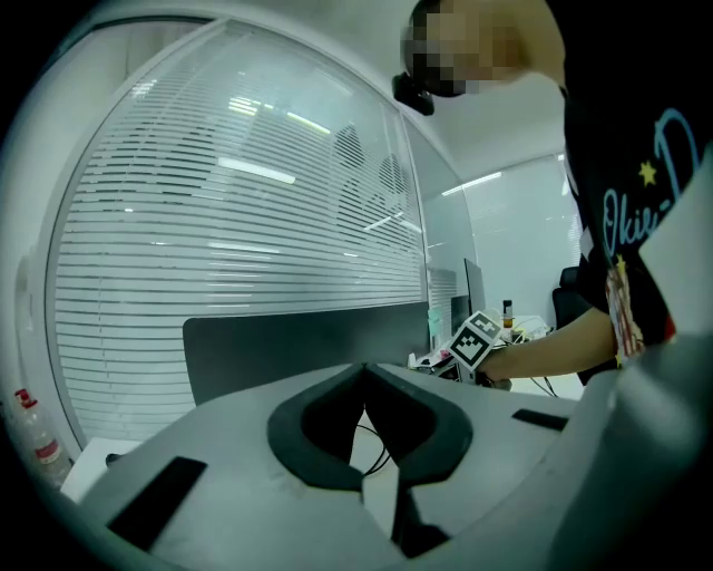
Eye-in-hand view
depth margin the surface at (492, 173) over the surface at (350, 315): 1.04 m.
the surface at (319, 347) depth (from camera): 0.38 m.
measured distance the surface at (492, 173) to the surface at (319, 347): 2.53 m.
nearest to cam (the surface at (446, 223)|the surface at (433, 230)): The surface at (433, 230).
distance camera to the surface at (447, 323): 0.91 m.
